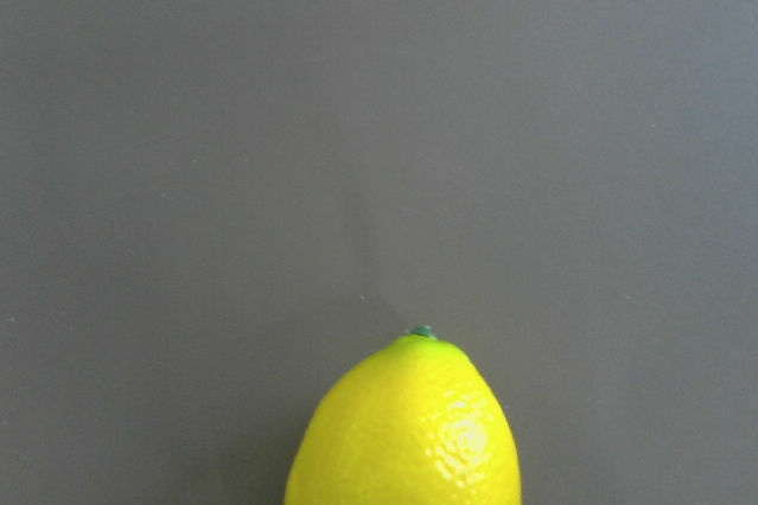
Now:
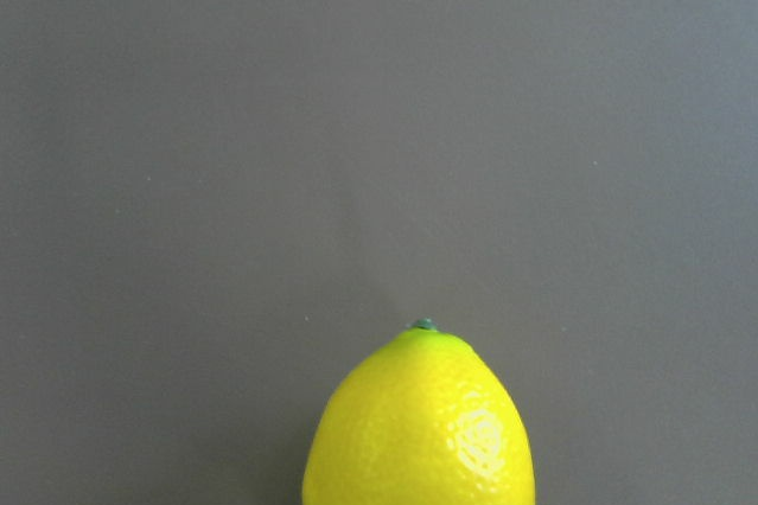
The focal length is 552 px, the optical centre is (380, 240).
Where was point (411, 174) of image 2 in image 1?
[460, 137]
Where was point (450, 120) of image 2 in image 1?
[498, 79]
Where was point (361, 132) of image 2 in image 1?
[406, 95]
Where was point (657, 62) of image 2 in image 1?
[710, 9]
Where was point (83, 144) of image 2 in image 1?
[121, 121]
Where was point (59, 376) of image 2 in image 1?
[112, 360]
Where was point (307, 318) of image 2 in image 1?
[362, 289]
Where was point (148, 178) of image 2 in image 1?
[191, 153]
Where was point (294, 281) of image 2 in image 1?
[347, 252]
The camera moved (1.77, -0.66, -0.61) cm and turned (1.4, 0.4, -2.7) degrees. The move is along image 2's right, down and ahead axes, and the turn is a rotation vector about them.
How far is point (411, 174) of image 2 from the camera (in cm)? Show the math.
Match in image 1: (460, 137)
Lens distortion: small
Corrected for the turn = (460, 137) rotated by (-1.4, -0.4, 2.7) degrees = (460, 155)
Parallax in x = 460 - 411 = 49 px
Pixels from centre = 460 - 380 = 80 px
Depth = (focal length * move right - pixels from centre * move ahead) / parallax = (552 * 1.77 - 80 * (-0.61)) / 49 = (977.04 - (-48.8)) / 49 = 1025.84 / 49 = 20.9 cm
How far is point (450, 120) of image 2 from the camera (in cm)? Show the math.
Match in image 1: (498, 79)
Lens distortion: small
Corrected for the turn = (498, 79) rotated by (-1.4, -0.4, 2.7) degrees = (500, 99)
Parallax in x = 500 - 450 = 50 px
Pixels from centre = 500 - 380 = 120 px
Depth = (focal length * move right - pixels from centre * move ahead) / parallax = (552 * 1.77 - 120 * (-0.61)) / 50 = (977.04 - (-73.2)) / 50 = 1050.24 / 50 = 21.0 cm
